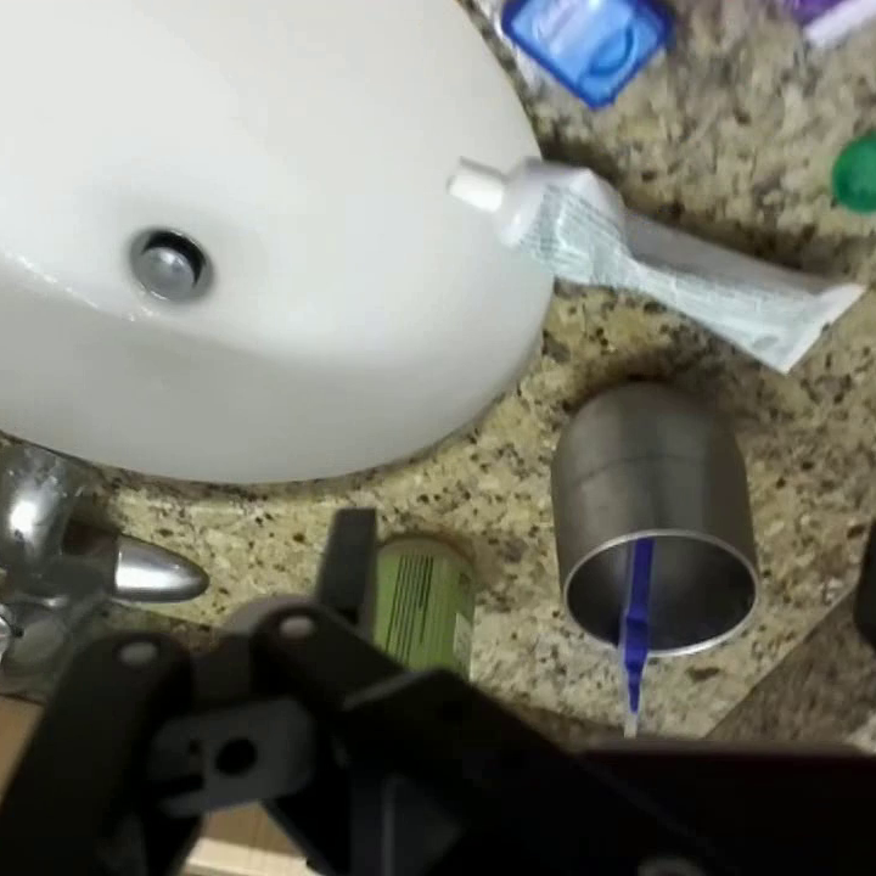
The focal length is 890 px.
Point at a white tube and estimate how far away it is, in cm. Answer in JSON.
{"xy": [768, 305], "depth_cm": 38.5}
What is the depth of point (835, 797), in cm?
8.8
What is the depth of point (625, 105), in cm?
36.1
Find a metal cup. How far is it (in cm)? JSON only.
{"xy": [649, 478], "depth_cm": 38.3}
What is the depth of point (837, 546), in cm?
51.8
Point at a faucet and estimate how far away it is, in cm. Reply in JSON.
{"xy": [43, 488], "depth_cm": 43.3}
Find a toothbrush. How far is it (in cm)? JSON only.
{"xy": [638, 622], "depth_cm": 39.9}
